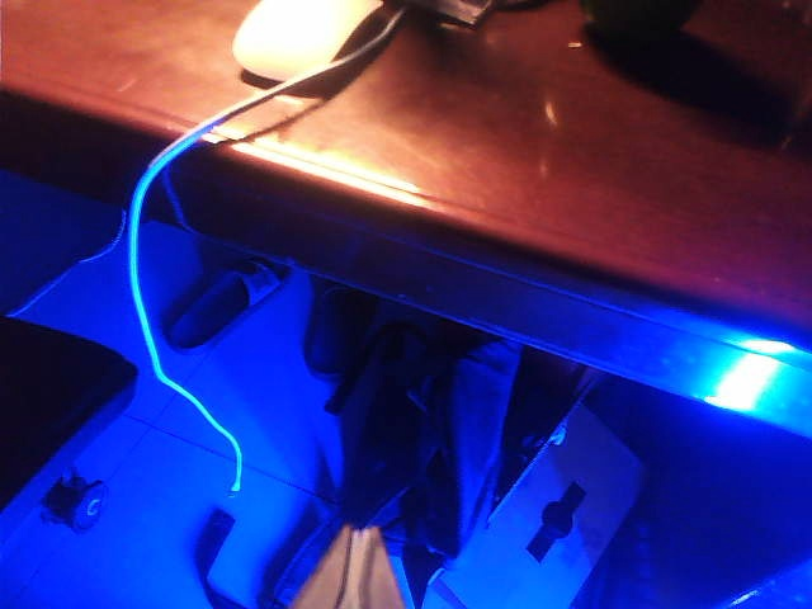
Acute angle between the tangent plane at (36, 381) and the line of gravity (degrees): 74
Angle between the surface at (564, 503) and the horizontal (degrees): 2
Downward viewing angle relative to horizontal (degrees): 50
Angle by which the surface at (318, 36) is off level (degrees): 7
